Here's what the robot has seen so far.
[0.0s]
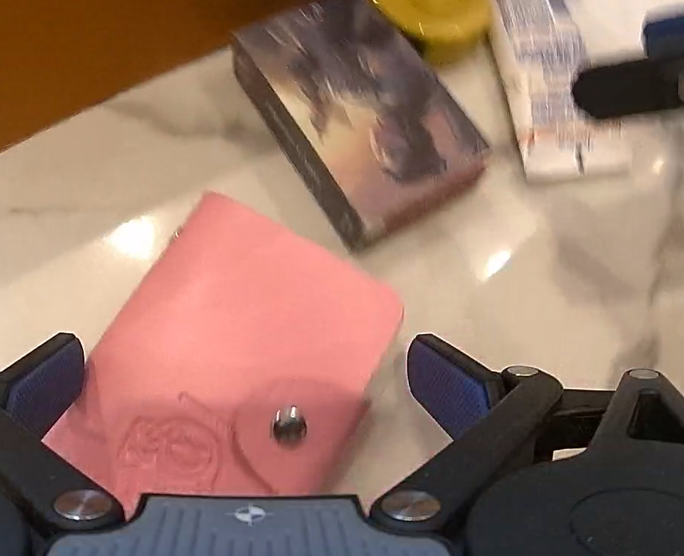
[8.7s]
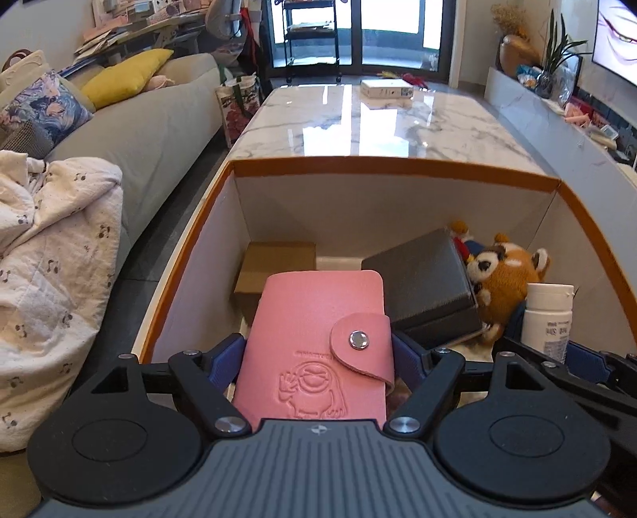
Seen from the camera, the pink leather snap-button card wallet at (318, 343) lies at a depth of 0.128m.
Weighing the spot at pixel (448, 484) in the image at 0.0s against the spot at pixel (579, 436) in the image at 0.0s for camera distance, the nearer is the spot at pixel (448, 484) in the image at 0.0s.
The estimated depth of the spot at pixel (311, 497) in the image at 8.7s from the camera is 0.041m.
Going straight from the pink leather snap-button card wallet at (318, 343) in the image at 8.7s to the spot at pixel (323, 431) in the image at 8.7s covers 0.069m.
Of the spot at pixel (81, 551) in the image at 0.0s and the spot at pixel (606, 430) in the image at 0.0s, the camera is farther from the spot at pixel (606, 430) in the image at 0.0s.
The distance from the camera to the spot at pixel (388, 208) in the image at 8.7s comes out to 0.267m.
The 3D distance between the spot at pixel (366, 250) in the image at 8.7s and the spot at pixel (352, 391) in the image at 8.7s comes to 0.203m.
